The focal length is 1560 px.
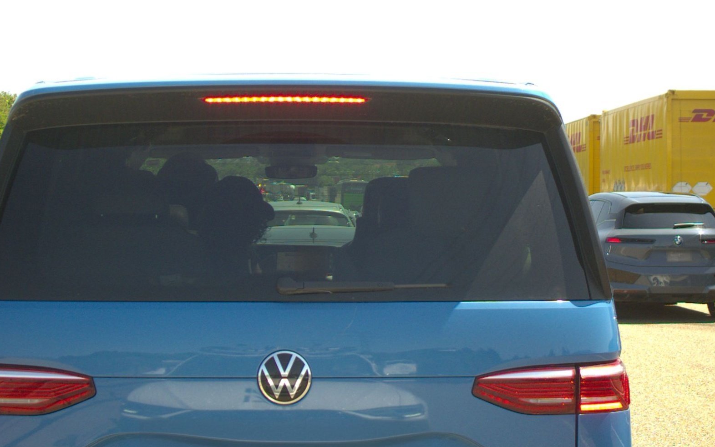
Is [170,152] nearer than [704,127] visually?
Yes

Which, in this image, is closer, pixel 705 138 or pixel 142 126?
pixel 142 126

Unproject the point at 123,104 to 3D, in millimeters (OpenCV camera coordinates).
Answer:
(-563, -285, 3740)

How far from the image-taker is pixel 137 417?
3.74m

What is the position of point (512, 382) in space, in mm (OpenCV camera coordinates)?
(374, 381, 3768)

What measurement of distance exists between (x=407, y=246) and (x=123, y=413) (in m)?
0.81

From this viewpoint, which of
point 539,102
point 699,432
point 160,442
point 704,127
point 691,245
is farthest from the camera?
point 704,127

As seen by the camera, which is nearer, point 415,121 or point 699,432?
point 415,121

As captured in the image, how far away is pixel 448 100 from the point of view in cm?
398

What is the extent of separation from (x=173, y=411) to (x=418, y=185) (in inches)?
32.0

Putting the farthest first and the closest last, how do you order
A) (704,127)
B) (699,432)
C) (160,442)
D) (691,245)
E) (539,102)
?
1. (704,127)
2. (691,245)
3. (699,432)
4. (539,102)
5. (160,442)

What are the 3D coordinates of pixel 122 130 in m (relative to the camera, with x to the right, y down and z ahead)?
(-0.57, -0.23, 3.80)

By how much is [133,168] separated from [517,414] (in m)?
1.13

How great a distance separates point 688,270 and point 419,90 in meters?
16.1

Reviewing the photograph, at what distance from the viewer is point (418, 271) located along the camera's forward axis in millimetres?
3900

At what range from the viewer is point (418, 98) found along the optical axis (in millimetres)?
3842

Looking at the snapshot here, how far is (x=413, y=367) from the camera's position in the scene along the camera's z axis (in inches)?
148

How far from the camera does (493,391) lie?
377 centimetres

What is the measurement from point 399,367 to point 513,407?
0.30m

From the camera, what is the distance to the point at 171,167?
3831 mm

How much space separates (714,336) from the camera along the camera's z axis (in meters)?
17.9

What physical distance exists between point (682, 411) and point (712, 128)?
23806 millimetres

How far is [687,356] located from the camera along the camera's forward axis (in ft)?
51.7
